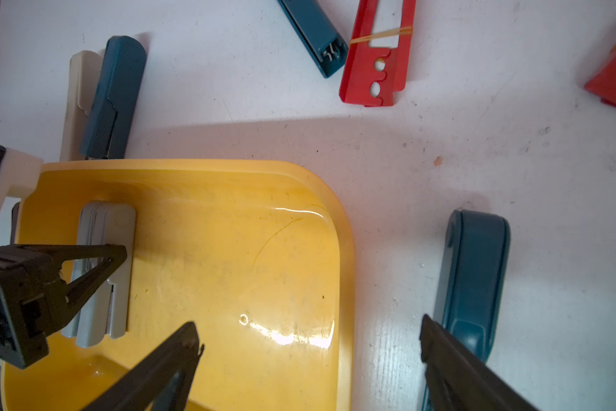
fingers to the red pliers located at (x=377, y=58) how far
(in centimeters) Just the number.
19

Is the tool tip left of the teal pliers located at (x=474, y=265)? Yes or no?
Yes.

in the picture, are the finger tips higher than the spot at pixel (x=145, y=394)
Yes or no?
Yes.

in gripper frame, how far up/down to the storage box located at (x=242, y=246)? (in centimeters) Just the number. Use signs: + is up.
-5

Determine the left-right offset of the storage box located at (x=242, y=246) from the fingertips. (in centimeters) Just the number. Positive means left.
+7

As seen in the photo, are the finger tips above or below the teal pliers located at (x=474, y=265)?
Below.

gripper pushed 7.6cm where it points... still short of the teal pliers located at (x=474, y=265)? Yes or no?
No.

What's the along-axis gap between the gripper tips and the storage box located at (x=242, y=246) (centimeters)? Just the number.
12

